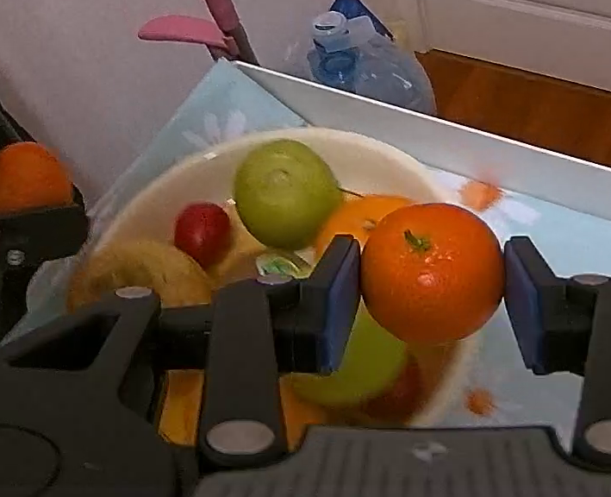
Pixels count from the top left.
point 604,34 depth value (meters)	1.18
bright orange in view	yep
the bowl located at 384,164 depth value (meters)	0.33
